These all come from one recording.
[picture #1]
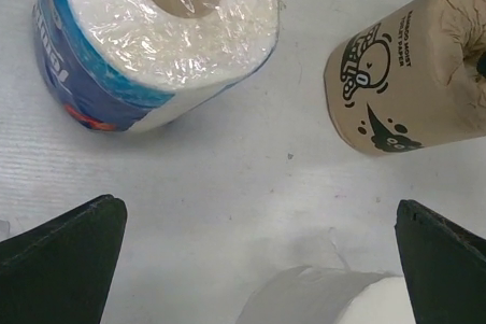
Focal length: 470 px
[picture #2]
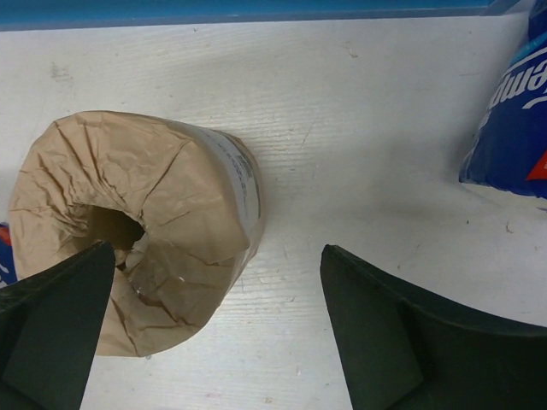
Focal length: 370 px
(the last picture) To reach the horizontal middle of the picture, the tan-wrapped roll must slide right.
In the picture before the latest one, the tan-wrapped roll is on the right.
